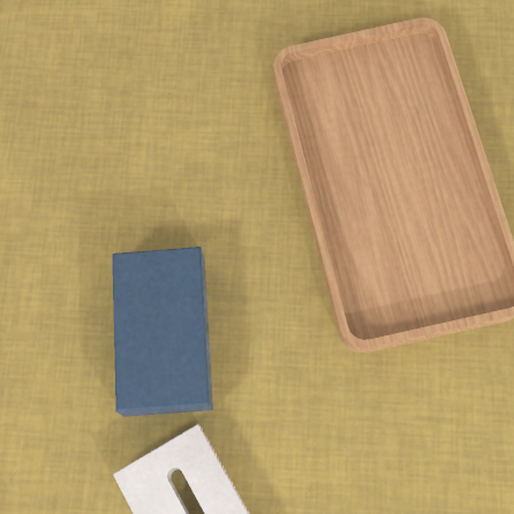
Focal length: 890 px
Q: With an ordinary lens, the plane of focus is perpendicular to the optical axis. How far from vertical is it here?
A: approx. 74 deg
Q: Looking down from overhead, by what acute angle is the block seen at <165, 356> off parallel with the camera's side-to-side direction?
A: approx. 86 deg
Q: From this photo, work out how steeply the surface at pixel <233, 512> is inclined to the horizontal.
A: approx. 0 deg
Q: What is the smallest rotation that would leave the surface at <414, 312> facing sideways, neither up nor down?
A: approx. 90 deg
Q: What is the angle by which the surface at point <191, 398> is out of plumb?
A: approx. 88 deg
